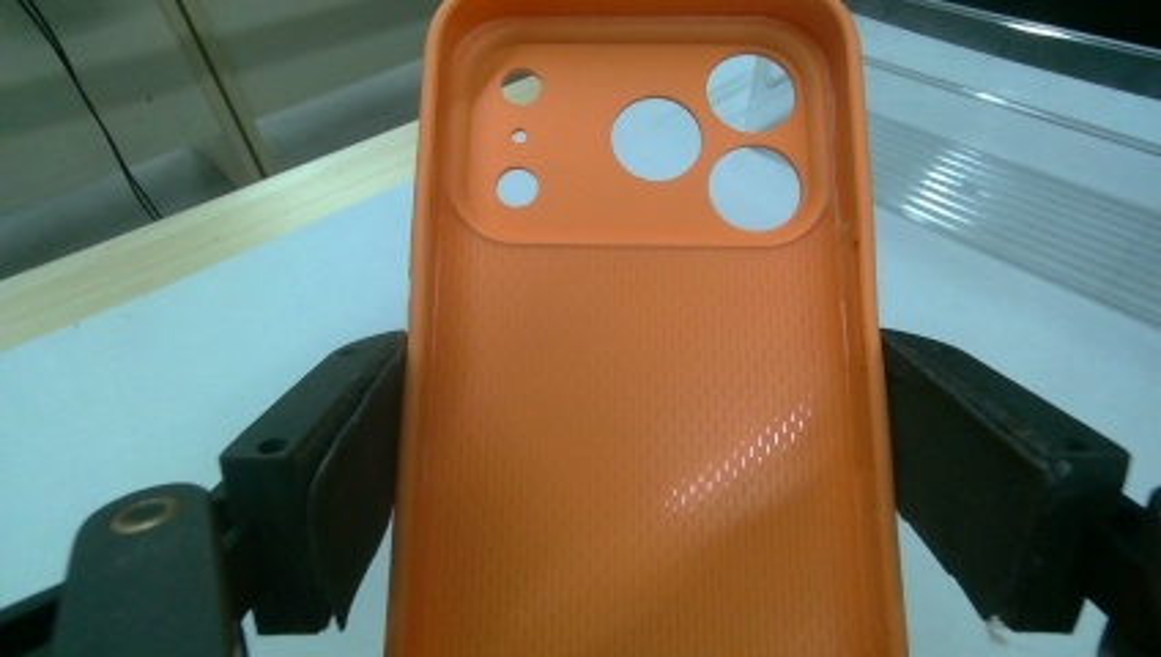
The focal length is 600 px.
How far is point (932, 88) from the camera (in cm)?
35.9
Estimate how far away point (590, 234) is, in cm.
9.3
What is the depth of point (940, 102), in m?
0.357
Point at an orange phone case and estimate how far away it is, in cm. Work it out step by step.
Position in the image: (647, 505)
Endpoints: (412, 328), (877, 328)
Apparent span = 877 - 412 = 465 px
Real span: about 6.7 cm
Distance = focal length * real span / apparent span = 600 * 6.7 / 465 = 8.6 cm
